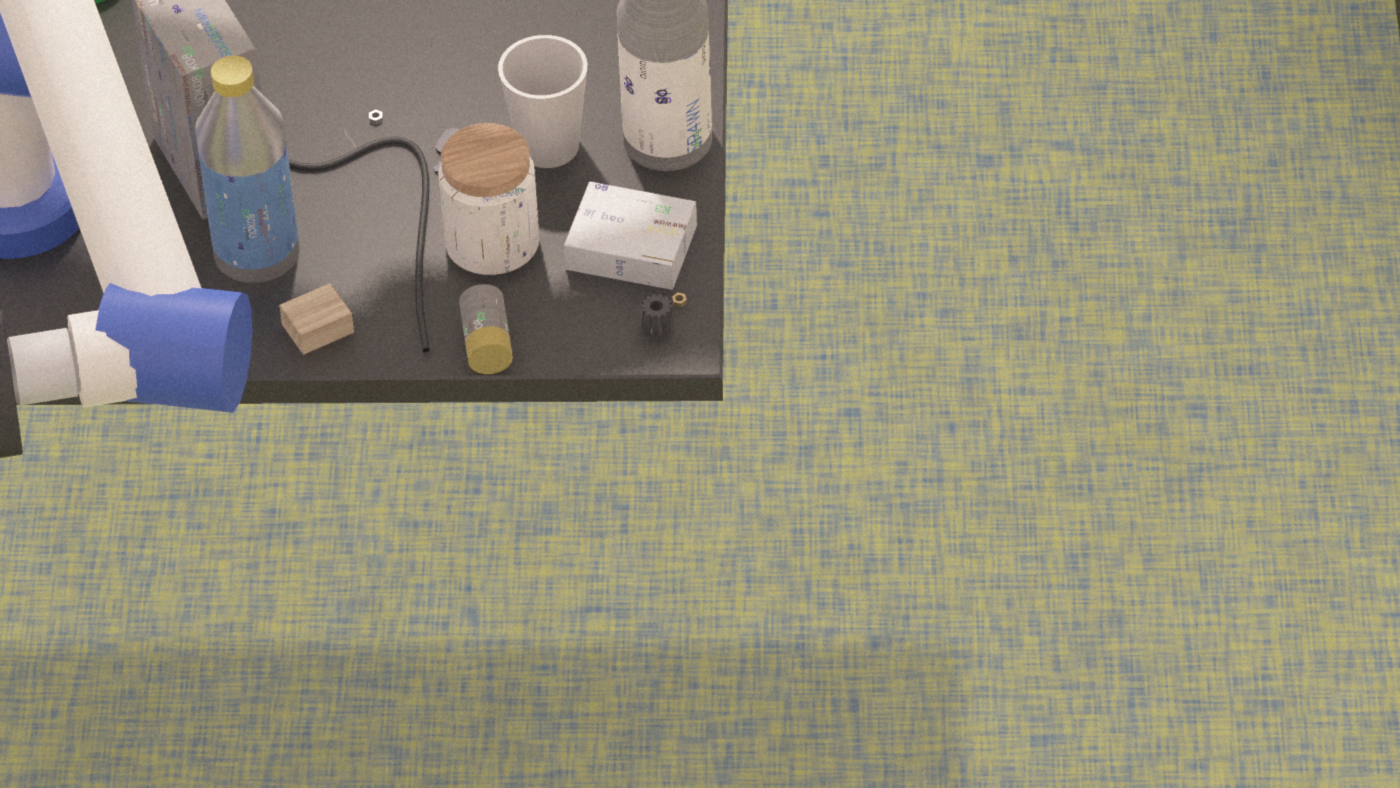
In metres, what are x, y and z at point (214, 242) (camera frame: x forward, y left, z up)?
(3.594, 0.365, 0.114)

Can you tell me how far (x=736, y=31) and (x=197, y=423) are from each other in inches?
28.07

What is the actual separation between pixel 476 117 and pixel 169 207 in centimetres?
36.5

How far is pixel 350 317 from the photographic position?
3.554 m

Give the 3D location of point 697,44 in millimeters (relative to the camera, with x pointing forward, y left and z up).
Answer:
(3583, 2, 262)

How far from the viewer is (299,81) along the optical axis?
3743 mm

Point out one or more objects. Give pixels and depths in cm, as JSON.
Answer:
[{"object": "box", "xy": [630, 235], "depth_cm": 358.8}]

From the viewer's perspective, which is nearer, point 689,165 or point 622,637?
point 689,165

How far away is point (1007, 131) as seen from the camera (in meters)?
4.663

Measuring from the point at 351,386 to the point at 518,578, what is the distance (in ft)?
2.593

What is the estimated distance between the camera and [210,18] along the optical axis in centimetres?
356.7

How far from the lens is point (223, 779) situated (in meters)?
4.172

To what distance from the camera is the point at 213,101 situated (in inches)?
137.63

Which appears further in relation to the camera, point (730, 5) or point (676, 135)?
point (730, 5)

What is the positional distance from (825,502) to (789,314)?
233mm

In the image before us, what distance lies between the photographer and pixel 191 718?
4216 mm

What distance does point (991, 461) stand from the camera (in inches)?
172.74

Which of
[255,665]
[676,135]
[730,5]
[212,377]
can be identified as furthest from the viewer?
[730,5]
